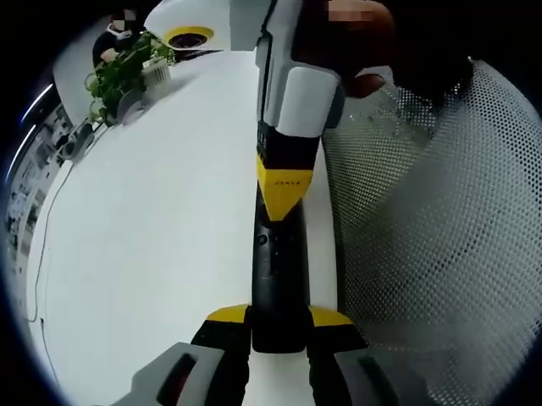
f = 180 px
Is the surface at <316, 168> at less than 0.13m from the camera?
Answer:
No
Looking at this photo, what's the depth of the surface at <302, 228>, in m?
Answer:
0.140m.
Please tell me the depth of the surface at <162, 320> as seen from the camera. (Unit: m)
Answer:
Its depth is about 0.113m.
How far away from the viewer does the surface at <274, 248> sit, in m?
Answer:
I'd say 0.127m.
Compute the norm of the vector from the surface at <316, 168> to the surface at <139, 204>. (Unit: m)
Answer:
It's about 0.217m.
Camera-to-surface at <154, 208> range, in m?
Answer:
Somewhere near 0.168m.
